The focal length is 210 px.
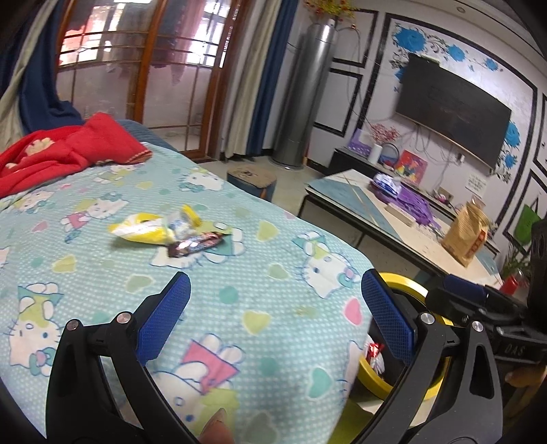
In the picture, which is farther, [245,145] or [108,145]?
[245,145]

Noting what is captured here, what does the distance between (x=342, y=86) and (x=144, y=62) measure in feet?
6.72

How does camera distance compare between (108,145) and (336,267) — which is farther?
(108,145)

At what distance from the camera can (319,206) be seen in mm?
885

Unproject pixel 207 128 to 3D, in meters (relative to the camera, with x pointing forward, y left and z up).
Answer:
(1.973, 0.681, 0.919)

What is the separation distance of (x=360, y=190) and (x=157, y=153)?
0.96 m

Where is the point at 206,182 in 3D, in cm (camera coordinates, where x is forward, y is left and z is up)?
(39.4, 13.1, 6.9)

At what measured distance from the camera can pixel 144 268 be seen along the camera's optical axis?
0.20 meters

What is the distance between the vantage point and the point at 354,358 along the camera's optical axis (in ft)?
0.55

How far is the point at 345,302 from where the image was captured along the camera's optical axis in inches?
8.66

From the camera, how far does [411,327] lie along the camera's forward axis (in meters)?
0.06

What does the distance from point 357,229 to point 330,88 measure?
205.2cm

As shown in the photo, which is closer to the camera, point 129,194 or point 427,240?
point 129,194

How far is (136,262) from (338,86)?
2.58 meters

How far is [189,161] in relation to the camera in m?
0.47

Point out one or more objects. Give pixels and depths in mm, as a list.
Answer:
- wrappers [164, 232]: 224 mm
- blanket [274, 273]: 243 mm

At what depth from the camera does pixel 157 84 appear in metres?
1.32

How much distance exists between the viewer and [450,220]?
137.8 cm
